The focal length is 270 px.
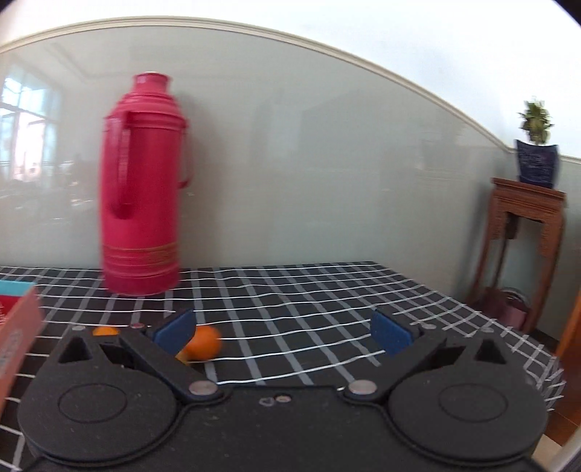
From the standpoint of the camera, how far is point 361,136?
62.0 centimetres

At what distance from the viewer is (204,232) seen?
538mm

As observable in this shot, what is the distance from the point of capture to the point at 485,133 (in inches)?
32.51

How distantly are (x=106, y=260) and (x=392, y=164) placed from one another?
702mm

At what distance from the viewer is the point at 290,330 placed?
1.128 feet

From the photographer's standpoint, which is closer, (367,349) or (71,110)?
(367,349)

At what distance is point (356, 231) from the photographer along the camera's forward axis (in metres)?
0.68

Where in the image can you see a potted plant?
(537, 145)

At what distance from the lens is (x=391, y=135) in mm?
653

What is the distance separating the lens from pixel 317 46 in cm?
51.6

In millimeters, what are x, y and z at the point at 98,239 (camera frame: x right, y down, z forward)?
(-375, -17, 454)

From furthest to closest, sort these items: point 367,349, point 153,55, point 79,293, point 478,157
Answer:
point 478,157 > point 153,55 > point 79,293 > point 367,349

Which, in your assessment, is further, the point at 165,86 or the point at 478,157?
the point at 478,157

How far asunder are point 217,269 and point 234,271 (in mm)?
36

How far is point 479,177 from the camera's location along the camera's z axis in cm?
86.1

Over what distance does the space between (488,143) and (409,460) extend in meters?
1.29

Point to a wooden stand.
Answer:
(549, 242)

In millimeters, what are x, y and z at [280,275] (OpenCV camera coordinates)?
(-6, 55, 537)

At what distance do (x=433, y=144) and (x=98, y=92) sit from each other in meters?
0.92
